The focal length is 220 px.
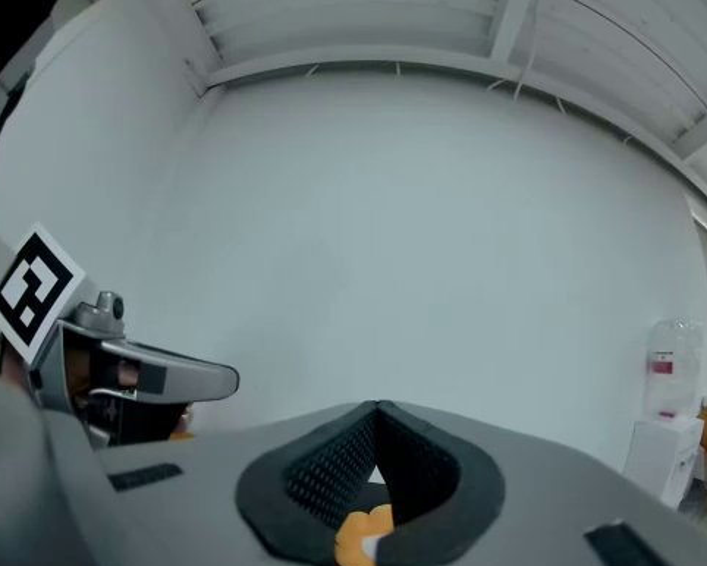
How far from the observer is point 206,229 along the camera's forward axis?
76.6cm

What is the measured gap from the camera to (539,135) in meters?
0.732

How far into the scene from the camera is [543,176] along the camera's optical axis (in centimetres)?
66.8

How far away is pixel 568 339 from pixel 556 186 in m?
0.622

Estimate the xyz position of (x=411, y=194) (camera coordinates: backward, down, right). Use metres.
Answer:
(-0.696, -0.298, 0.187)

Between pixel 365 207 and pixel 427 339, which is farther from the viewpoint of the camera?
pixel 365 207

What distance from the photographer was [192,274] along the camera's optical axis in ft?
2.370

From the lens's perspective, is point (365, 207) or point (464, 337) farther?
point (365, 207)

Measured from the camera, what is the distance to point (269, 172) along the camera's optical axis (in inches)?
31.29

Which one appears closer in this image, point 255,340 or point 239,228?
point 255,340

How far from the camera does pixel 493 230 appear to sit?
627 mm

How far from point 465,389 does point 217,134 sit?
1487mm

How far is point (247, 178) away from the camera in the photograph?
0.804 meters

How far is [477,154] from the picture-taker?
722 mm

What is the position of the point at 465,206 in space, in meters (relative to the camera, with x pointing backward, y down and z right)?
(-0.663, -0.264, 0.367)

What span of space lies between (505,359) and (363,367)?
407 millimetres

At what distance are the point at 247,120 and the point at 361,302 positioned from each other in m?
1.050

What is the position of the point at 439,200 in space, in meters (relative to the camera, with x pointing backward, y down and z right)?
(-0.680, -0.280, 0.278)

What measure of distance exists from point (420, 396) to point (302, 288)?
453mm

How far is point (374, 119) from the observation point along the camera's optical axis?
0.810 meters

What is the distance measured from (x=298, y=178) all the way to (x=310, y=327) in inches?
20.93
